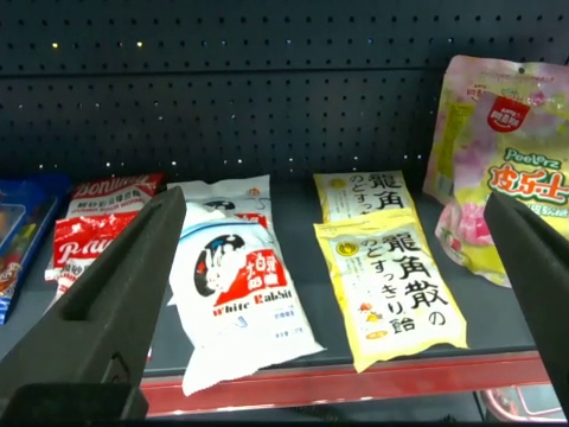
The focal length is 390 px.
Query: Compared with point (51, 405), is point (547, 299) closer to the camera? (yes/no)
Result: no
Query: Check whether the distance from the camera to point (430, 271) is below 88 centimetres. (yes/no)
Result: yes
Query: How far away does point (80, 25) sit from the point where this was shot? Round it. Spell it out.
Result: thirty-nine centimetres
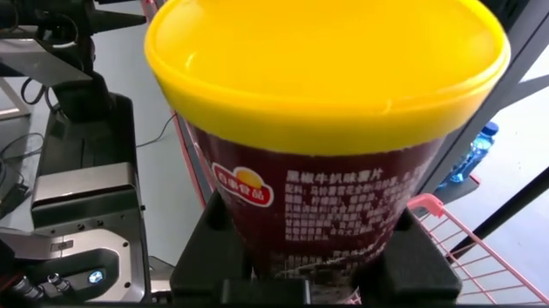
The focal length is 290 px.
Query: Compared with point (84, 30), is point (193, 220) closer to the camera? (yes/no)
Result: no
Query: Check whether the distance from the camera to point (503, 91) is below 31 centimetres. (yes/no)
Result: no
Query: How far away does point (103, 252) sit from the point where this was shot? Round it. Spell it out.
Result: thirty-nine centimetres
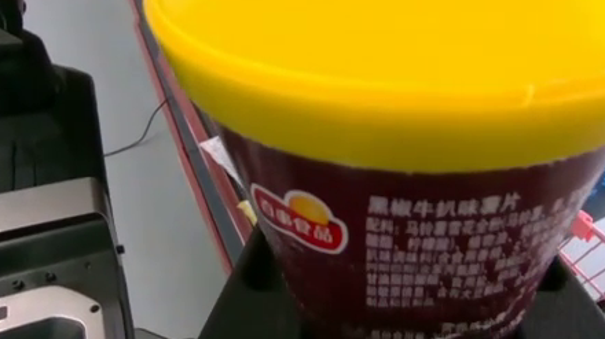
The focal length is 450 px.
Query: Compared with point (48, 32), is point (290, 202) closer to the camera? (yes/no)
Result: yes
Query: Check whether the distance from the camera to point (297, 195) is below 3 centimetres. (yes/no)
Result: no
Query: How far away does point (90, 216) sit from the point where this was shot? Round it. Spell it out.
Result: forty-five centimetres
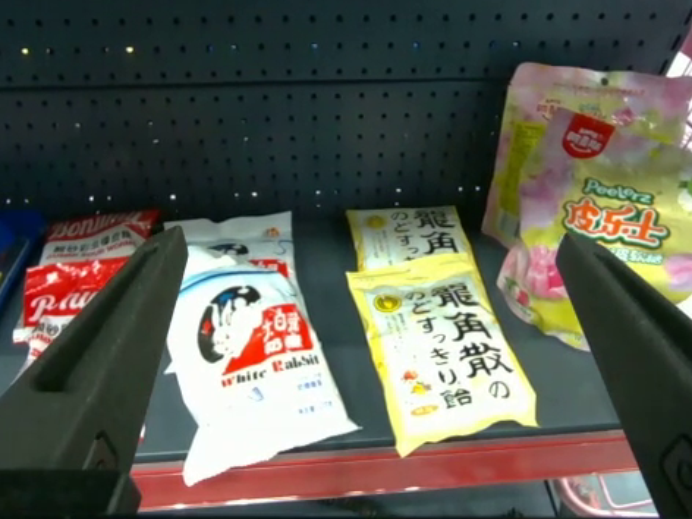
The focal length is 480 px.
Query: Compared with point (515, 103), is point (292, 409) closer to the camera? (yes/no)
Result: yes
Query: Check whether the distance from the camera to point (167, 414) is below 20 centimetres. (yes/no)
Result: no
Query: How far away does point (195, 373) sit from the point where this was shot? Round it. Spell it out.
Result: thirty-five centimetres
